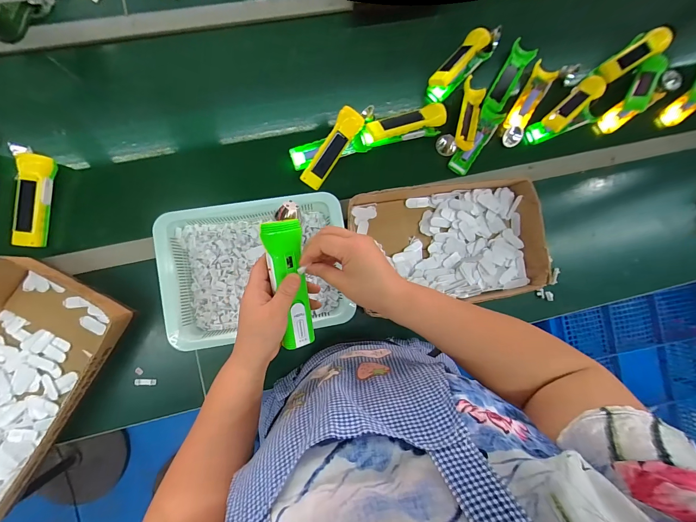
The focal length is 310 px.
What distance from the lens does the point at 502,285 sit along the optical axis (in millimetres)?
654

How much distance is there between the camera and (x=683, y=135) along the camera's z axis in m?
0.76

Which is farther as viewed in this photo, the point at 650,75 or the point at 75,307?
the point at 650,75

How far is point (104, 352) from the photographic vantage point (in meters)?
0.53

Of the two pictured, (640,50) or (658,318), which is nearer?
(640,50)

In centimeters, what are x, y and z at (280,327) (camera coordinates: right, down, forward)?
(-8.2, 8.1, 37.5)

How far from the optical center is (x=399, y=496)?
0.23 metres

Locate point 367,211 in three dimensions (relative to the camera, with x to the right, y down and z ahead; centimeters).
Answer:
(4.1, -10.3, 63.4)

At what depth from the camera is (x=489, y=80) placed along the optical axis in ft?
2.35

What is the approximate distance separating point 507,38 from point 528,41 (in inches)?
1.88

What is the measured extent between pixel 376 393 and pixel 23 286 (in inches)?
26.54

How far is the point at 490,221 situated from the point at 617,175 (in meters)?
0.43

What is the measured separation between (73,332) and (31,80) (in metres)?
0.67

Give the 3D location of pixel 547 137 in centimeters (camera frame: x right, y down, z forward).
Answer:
(46.4, -28.7, 71.7)

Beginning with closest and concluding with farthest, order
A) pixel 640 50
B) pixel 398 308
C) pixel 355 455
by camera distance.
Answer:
pixel 355 455 < pixel 398 308 < pixel 640 50

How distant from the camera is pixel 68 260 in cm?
59.1

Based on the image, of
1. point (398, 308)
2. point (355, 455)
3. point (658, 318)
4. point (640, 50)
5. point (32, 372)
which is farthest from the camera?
point (658, 318)

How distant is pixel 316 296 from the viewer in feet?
1.88

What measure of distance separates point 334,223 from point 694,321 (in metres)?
1.64

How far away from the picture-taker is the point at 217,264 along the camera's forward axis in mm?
582

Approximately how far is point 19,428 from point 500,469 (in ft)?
2.58

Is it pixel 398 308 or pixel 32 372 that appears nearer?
pixel 398 308

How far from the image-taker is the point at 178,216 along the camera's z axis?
1.744 ft
